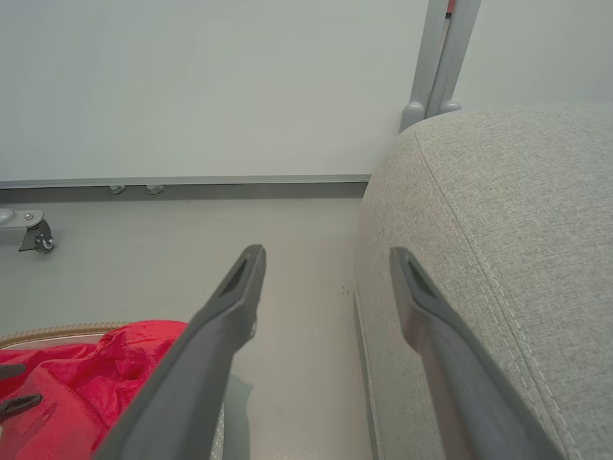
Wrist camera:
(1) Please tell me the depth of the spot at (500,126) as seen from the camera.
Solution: about 10.5 inches
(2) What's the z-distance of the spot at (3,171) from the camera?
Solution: about 26.0 inches
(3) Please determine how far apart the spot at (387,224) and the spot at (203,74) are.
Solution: about 17.1 inches
